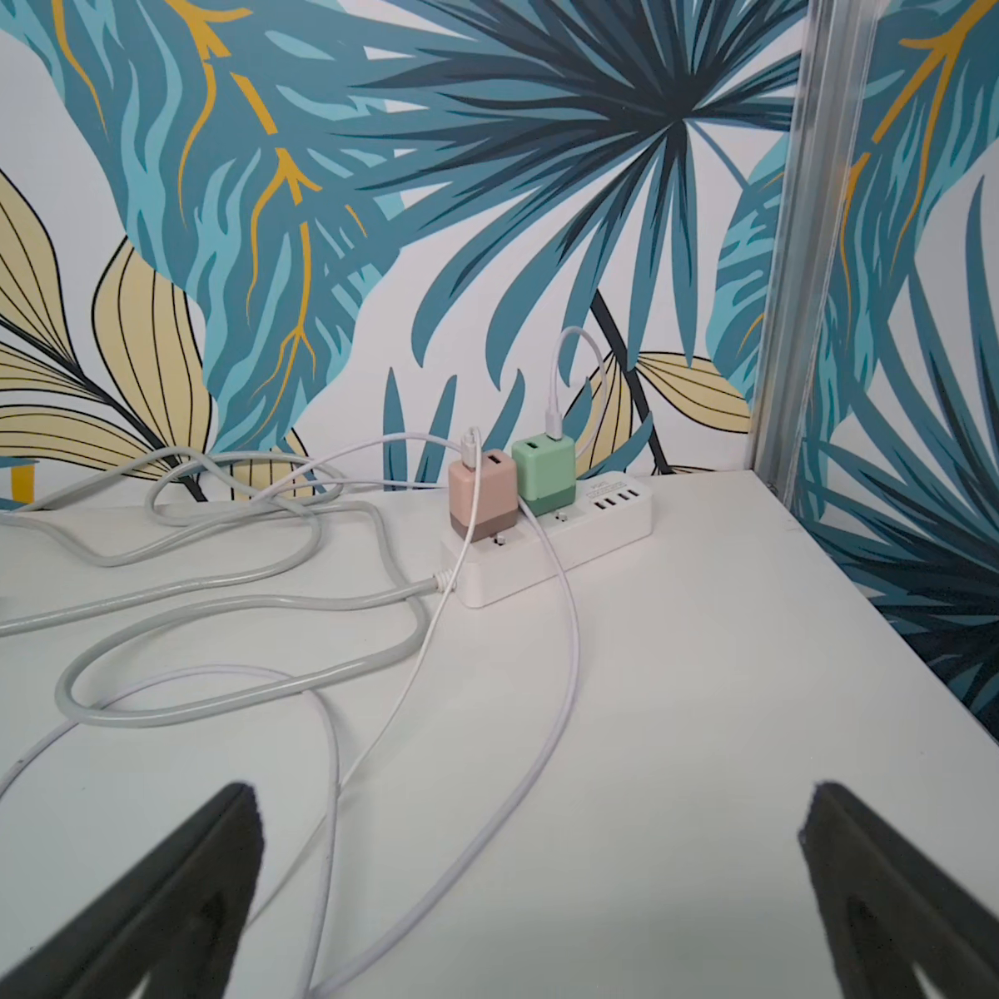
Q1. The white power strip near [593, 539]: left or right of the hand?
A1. I'm going with right.

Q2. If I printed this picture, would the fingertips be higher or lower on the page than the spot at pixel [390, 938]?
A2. The fingertips are higher in the picture.

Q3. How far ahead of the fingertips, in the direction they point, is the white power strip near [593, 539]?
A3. About 0.278m along the axis.

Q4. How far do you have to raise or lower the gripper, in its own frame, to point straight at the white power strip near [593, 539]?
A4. It's 0.115m down.

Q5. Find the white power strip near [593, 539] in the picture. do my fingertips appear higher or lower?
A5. In the picture, the fingertips appear lower than the white power strip near [593, 539].

